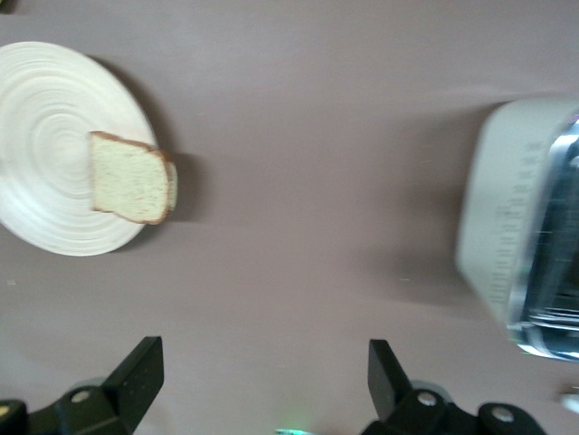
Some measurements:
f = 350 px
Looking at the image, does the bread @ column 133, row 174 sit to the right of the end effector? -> No
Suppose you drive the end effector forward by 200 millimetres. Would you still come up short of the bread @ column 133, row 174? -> Yes
